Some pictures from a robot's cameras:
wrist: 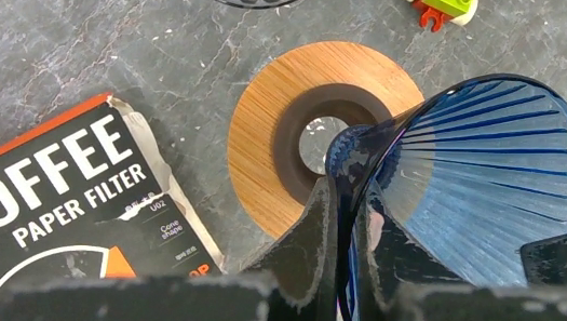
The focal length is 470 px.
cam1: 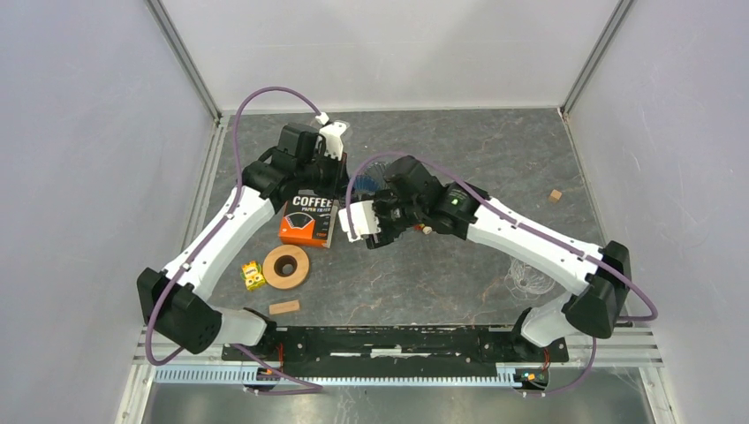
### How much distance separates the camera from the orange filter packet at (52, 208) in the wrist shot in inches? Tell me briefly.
11.5 inches.

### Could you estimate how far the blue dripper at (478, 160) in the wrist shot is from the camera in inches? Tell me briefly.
Depth: 6.7 inches.

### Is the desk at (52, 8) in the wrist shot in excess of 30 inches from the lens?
No

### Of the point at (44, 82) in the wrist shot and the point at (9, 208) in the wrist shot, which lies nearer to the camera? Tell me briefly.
Pretty sure it's the point at (9, 208) in the wrist shot.

